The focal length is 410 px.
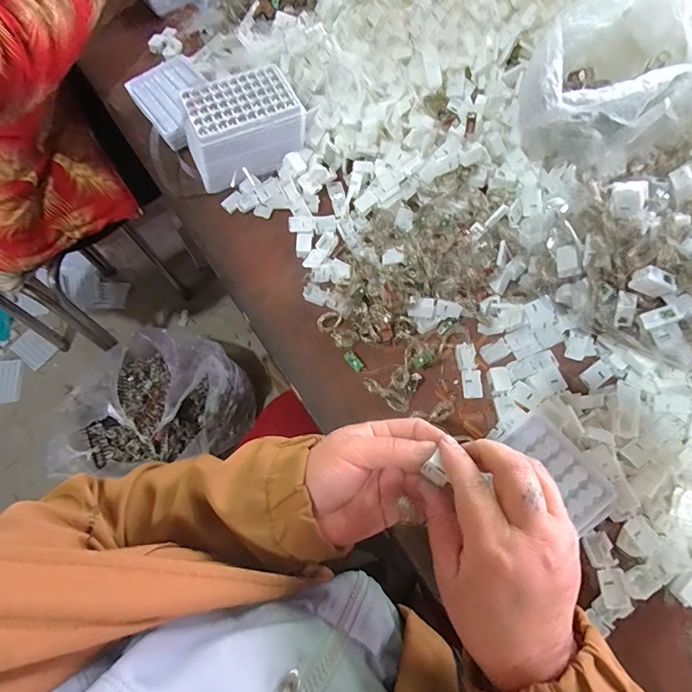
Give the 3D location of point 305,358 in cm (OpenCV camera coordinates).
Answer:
(-4.2, 1.3, 42.6)

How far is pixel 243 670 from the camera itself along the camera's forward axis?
217 millimetres

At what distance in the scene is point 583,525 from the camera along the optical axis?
345mm

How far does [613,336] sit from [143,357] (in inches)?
40.80

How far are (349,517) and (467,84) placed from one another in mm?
507

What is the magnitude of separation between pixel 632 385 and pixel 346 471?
0.302m

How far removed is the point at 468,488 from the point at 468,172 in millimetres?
396

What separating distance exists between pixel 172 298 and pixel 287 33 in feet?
3.075

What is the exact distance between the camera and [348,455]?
273 millimetres

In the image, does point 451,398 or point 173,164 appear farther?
point 173,164

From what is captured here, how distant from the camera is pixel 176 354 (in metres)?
1.017

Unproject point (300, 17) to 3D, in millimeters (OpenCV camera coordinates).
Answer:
(-67, -477, 600)

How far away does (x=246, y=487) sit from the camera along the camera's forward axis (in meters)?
0.286

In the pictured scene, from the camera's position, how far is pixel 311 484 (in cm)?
27.5

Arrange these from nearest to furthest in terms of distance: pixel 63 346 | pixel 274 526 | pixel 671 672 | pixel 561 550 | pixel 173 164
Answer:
pixel 561 550 < pixel 274 526 < pixel 671 672 < pixel 173 164 < pixel 63 346

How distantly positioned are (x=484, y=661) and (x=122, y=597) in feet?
0.607

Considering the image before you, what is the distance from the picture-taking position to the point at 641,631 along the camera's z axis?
33.2 centimetres

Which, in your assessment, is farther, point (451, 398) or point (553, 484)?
point (451, 398)

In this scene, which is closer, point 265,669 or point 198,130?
point 265,669

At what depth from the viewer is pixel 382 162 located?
0.499 m

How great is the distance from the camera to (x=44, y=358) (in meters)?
1.308

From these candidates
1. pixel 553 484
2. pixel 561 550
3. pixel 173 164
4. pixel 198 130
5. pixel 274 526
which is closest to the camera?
pixel 561 550

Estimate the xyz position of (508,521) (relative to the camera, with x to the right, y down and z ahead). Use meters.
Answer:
(0.086, 0.093, 0.219)
